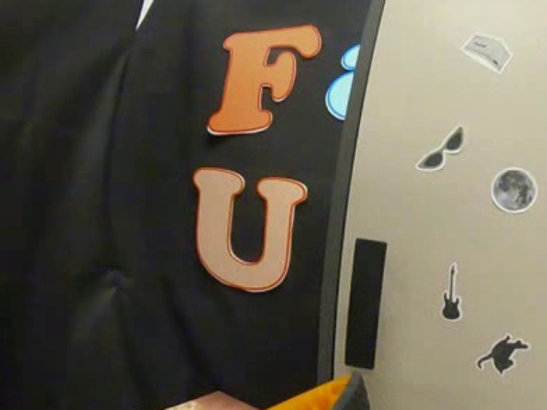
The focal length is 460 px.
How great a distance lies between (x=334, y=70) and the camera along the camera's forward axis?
102.0 cm

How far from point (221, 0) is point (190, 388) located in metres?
1.17

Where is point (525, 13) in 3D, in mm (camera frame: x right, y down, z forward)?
(239, -232, 378)

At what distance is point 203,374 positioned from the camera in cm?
108.7

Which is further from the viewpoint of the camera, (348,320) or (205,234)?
(205,234)

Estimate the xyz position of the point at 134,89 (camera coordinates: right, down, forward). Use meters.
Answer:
(-0.415, -0.341, 1.209)

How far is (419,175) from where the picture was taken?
16.17 inches

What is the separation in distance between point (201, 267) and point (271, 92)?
0.49 meters

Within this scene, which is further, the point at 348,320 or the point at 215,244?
the point at 215,244

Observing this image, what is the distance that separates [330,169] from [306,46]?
36.3 cm

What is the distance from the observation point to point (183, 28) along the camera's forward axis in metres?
1.23

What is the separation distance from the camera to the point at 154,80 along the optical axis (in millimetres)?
1212

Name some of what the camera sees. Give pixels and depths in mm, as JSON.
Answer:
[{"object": "dark handle", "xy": [364, 301], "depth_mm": 415}, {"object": "cabinet door", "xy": [515, 257], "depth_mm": 373}]

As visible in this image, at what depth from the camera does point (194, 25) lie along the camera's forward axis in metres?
1.21

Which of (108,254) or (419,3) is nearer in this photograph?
(419,3)

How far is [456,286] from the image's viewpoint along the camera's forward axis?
15.47 inches

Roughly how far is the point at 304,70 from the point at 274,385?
2.740ft

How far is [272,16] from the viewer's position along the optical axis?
1.12 m
